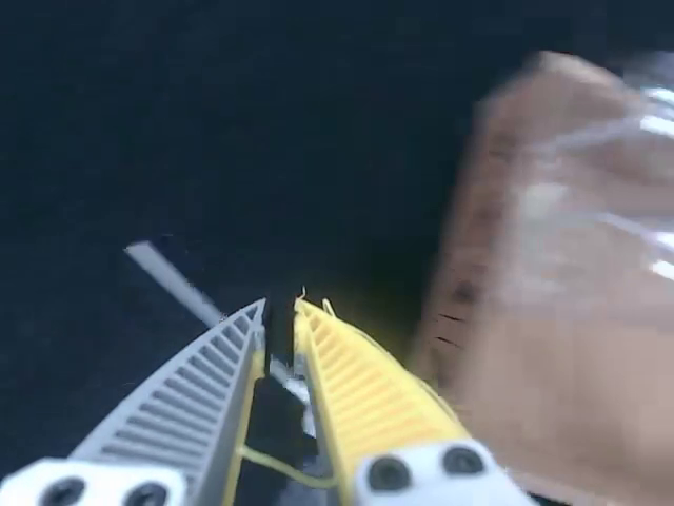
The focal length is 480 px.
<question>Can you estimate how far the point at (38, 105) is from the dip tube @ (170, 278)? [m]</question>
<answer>~0.088 meters</answer>
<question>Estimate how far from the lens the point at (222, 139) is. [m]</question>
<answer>~0.208 meters</answer>
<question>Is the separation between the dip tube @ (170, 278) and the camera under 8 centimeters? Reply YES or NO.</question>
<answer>NO</answer>
